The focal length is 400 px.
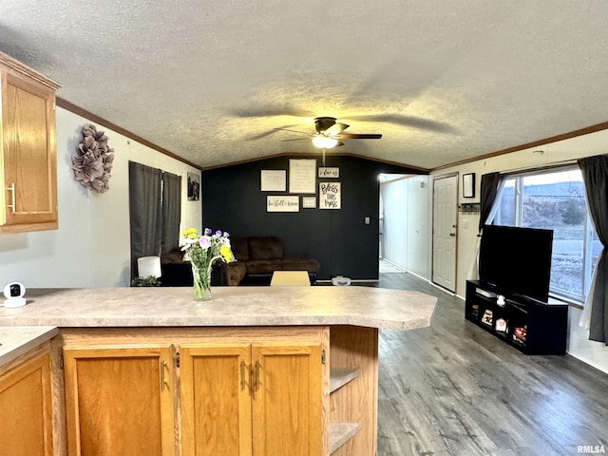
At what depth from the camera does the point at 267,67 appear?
108 inches

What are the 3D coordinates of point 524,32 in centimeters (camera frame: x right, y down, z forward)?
(118, -105, 217)

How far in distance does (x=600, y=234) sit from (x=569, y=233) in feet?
2.22

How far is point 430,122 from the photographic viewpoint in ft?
14.1

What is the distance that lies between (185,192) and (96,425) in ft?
15.8

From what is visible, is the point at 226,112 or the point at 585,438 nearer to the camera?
the point at 585,438

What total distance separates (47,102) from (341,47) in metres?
1.64

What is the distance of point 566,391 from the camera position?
316 cm

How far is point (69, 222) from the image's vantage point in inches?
116

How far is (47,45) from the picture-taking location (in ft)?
6.59

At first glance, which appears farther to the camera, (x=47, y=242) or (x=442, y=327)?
(x=442, y=327)

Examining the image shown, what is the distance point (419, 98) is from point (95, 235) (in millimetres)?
2964

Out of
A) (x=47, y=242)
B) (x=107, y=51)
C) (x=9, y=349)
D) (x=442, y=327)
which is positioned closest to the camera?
(x=9, y=349)

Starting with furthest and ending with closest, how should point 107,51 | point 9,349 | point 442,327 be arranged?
point 442,327 > point 107,51 > point 9,349

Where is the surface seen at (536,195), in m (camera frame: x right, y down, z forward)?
(2.70, -0.38, 4.70)

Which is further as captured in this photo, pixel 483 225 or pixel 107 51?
pixel 483 225

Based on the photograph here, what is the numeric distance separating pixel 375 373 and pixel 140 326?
121 cm

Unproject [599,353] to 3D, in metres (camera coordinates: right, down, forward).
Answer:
(2.61, 1.11, 3.58)

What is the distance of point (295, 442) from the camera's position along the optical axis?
6.10 feet

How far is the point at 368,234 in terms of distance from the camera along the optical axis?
7.89 m

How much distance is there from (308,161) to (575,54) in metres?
5.58

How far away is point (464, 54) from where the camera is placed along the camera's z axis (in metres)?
2.51

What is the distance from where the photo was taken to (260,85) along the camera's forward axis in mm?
3117
